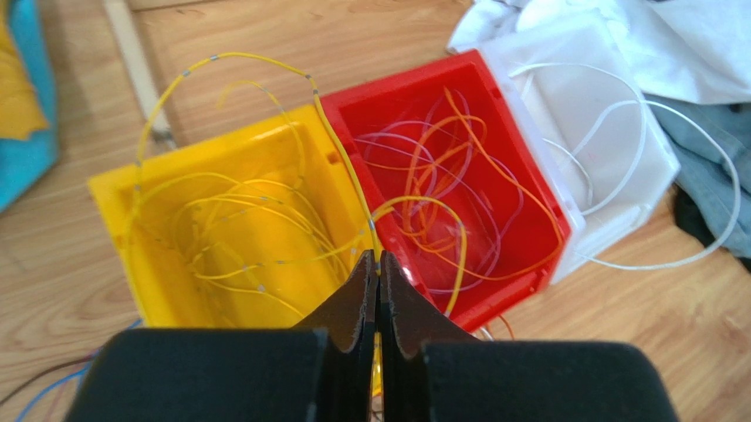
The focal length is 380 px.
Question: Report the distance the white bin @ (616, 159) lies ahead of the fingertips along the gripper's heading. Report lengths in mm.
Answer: Roughly 167 millimeters.

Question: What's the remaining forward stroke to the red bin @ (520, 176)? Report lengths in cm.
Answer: Roughly 10.5 centimeters.

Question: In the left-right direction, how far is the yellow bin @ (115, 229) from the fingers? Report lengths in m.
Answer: Left by 0.126 meters.

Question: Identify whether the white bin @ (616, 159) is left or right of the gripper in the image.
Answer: Right.

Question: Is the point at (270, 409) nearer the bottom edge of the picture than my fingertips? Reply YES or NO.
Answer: YES.

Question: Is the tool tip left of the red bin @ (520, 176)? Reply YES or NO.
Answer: YES.

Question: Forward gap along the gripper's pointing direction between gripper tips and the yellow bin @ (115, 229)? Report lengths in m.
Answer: Roughly 0.027 meters.

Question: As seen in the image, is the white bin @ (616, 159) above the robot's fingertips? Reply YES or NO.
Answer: YES.

